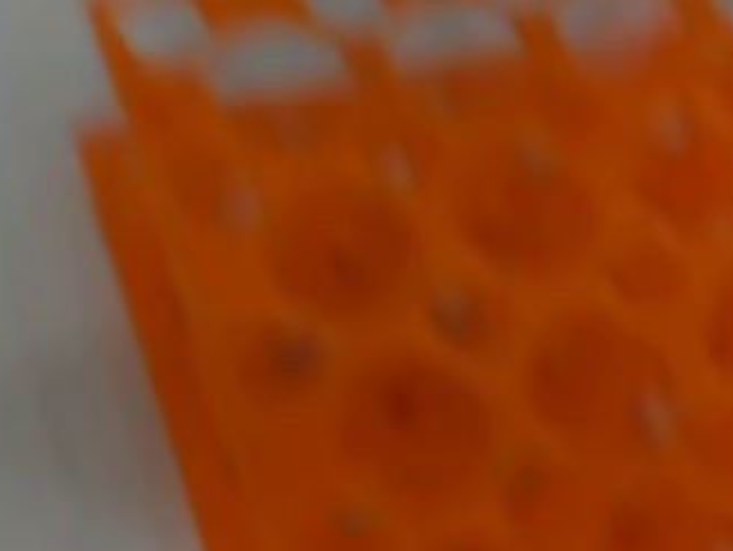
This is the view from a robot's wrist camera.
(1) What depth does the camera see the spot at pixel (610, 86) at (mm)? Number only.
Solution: 274
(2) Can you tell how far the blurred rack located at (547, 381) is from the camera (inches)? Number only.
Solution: 9.5
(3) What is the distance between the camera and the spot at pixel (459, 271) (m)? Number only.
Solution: 0.241
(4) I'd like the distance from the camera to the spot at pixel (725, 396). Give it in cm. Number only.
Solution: 24.9
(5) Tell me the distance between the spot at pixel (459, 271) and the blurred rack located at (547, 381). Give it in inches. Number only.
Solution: 1.0
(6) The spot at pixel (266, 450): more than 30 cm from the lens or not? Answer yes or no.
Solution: No
